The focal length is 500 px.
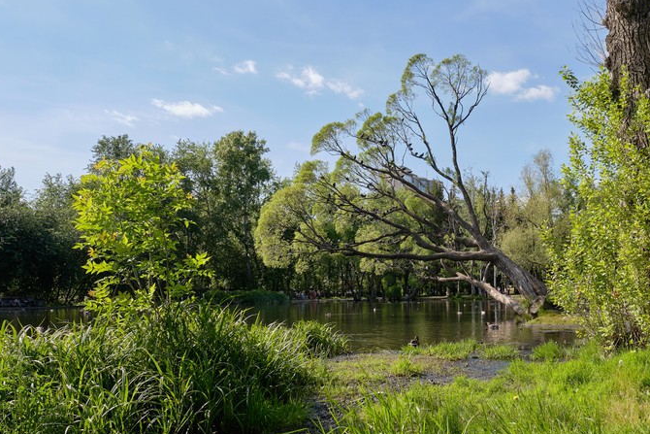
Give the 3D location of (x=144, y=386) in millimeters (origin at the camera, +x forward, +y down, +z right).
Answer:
(4778, 1591, -1691)

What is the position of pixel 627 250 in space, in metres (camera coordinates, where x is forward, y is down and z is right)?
(6.54, 0.45, 4.03)

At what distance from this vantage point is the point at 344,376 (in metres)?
7.49

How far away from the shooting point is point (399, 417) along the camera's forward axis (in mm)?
2844

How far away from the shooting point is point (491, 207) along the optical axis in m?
46.0

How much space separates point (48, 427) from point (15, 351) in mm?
1381

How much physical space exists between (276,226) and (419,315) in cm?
1022

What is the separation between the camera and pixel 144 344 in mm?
5128

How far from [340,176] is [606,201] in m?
18.0

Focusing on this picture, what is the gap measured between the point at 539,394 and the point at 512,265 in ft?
58.4

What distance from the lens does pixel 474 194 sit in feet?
152

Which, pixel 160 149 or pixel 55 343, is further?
pixel 160 149

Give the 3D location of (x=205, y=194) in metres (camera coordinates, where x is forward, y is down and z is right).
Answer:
(55.27, -2.40, -12.94)

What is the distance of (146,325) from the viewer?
5497mm

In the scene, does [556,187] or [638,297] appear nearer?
[638,297]

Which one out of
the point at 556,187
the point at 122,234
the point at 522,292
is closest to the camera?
the point at 122,234

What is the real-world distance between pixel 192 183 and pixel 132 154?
5118cm

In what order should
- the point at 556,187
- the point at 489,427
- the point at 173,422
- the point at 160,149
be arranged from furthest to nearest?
the point at 160,149
the point at 556,187
the point at 173,422
the point at 489,427

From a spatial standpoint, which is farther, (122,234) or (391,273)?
(391,273)

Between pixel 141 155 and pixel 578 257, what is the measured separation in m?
6.52

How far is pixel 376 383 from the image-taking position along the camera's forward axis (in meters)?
6.60

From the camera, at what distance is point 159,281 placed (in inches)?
235

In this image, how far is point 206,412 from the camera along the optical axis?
14.8ft
